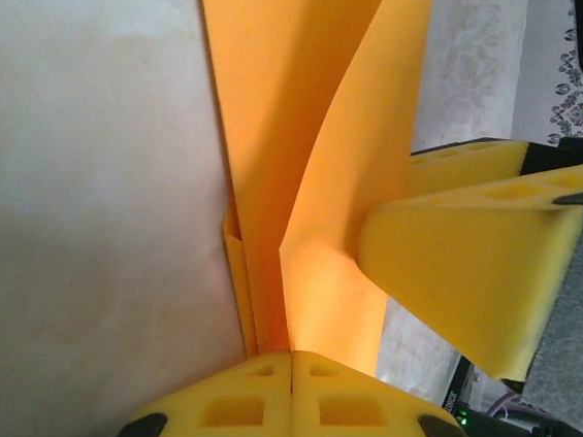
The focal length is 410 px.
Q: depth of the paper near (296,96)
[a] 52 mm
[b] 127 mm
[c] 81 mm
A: [c] 81 mm
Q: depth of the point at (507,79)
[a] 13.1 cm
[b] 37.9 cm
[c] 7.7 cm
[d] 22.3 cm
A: [b] 37.9 cm
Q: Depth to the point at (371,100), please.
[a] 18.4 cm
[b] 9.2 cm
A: [b] 9.2 cm
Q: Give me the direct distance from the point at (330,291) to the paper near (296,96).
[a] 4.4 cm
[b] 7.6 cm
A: [a] 4.4 cm
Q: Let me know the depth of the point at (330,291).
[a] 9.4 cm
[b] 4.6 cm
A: [a] 9.4 cm
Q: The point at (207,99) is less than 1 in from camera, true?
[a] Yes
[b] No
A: [b] No
